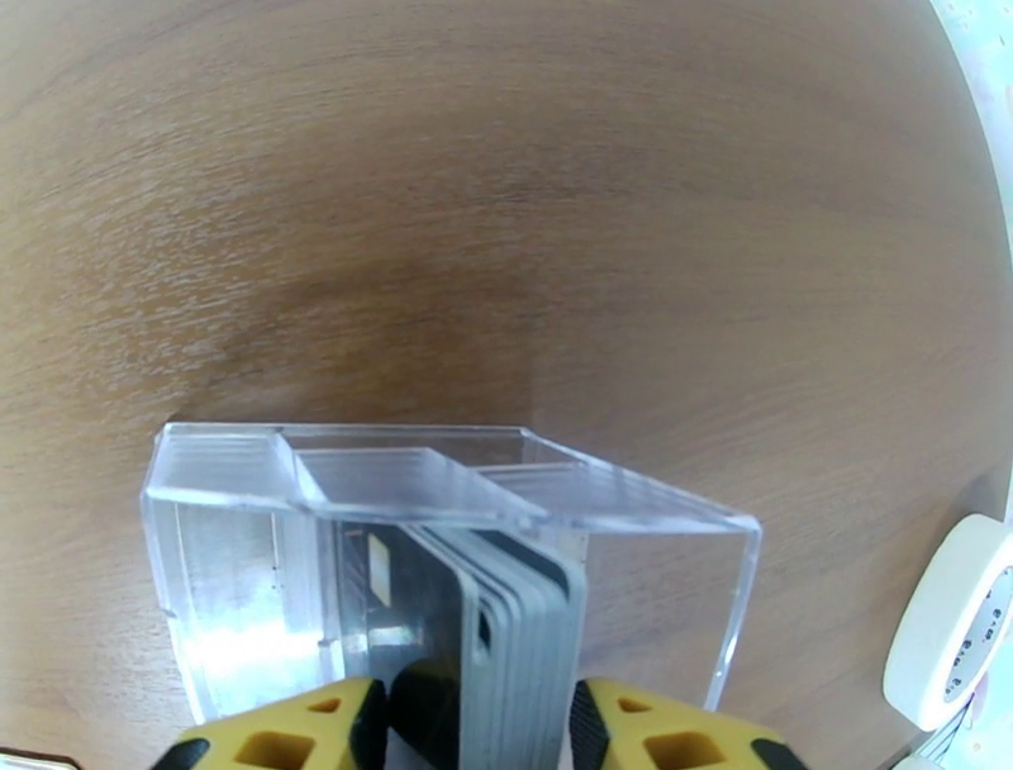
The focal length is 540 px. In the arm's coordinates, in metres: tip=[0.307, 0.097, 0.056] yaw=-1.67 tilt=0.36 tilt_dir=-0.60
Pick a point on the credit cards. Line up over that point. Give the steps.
Credit cards: at (508, 621)
Where the gripper would land: (507, 687)
Gap right in the image: about -0.003 m
Gap up in the image: about 0.025 m
Image right, in the arm's axes = (cos(yaw), sin(yaw)) = (cos(-1.67), sin(-1.67)) = (-0.099, -0.995)
Image up, in the arm's axes = (-sin(yaw), cos(yaw)) = (0.995, -0.099)
Move = gap right * image right + gap up * image up = -0.003 * (-0.099, -0.995) + 0.025 * (0.995, -0.099) = (0.025, 0.001) m
New position = tip + move = (0.307, 0.097) + (0.025, 0.001) = (0.332, 0.098) m
Distance to move = sqrt(0.025^2 + 0.001^2) = 0.025 m
Lined up before the move (within 0.02 m)? 0.025 >= 0.02, so no
